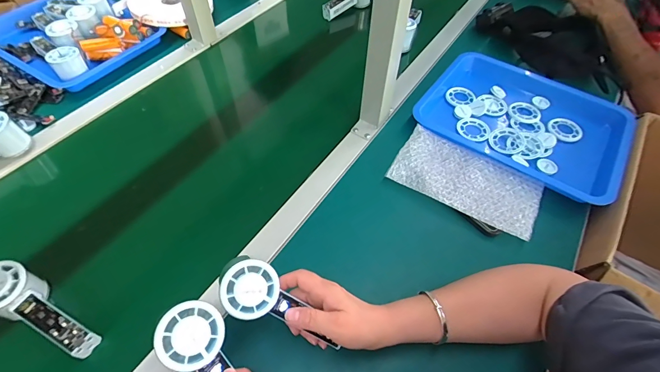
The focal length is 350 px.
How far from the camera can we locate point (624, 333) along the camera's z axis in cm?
29.4

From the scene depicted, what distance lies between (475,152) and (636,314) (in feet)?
1.049

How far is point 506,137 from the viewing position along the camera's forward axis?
62.4cm

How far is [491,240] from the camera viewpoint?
50.3 centimetres

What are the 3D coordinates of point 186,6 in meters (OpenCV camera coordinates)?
(-0.292, -0.364, 0.706)

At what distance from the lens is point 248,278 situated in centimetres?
34.7

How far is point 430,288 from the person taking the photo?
48.9cm

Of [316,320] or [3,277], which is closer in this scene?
[316,320]

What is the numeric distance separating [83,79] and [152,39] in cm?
16.1

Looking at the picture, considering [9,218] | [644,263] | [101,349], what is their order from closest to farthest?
[101,349]
[9,218]
[644,263]

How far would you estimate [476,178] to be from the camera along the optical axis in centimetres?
54.7

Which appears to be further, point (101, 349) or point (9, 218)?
point (9, 218)

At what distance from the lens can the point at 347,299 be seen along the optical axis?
1.225 ft

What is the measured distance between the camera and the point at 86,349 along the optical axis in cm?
39.6

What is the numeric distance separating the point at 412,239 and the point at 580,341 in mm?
234

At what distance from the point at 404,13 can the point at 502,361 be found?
0.445 meters

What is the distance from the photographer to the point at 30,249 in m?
0.630

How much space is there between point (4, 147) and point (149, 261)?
31.1cm

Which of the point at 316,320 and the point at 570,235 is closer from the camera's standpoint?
the point at 316,320

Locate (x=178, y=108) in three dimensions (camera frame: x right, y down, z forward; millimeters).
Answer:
(-313, -159, 716)

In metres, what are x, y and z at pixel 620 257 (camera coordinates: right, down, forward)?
(0.713, 0.174, 0.854)

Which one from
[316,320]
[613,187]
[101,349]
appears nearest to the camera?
[316,320]

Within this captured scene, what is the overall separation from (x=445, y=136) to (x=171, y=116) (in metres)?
0.535
